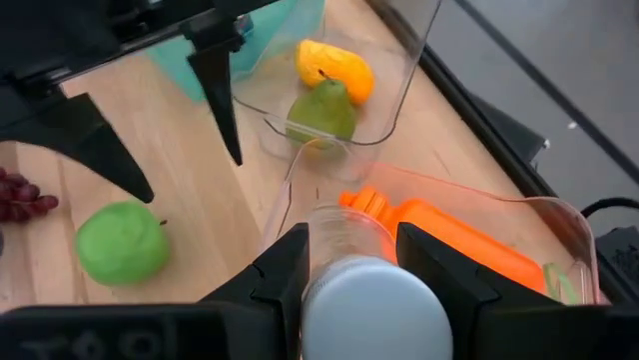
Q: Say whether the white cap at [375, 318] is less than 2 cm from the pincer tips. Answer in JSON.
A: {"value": false}
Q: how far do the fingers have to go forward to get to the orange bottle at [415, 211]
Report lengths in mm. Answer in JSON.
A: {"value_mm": 166}
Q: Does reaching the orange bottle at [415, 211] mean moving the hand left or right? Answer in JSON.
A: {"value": "right"}
